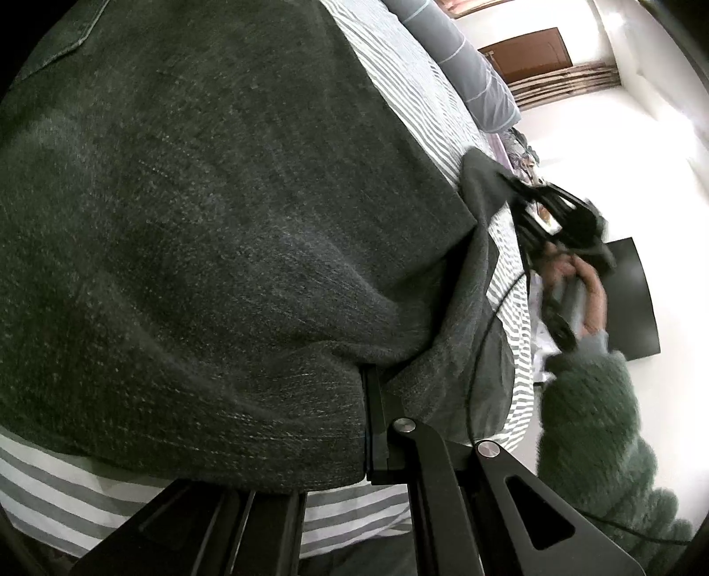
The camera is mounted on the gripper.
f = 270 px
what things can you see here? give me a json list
["dark denim garment", "striped bed sheet", "black gripper jaws", "hand holding a black device", "green fuzzy sleeve", "grey pillow or rolled bedding", "dark screen", "black cable", "brown door or panel"]
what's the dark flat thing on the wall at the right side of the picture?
it looks like a dark flat screen, probably a tv.
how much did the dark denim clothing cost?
can't tell from the photo
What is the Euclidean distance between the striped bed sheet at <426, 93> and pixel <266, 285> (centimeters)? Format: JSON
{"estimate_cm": 42.3}
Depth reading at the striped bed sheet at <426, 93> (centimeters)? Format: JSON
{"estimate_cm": 33.0}
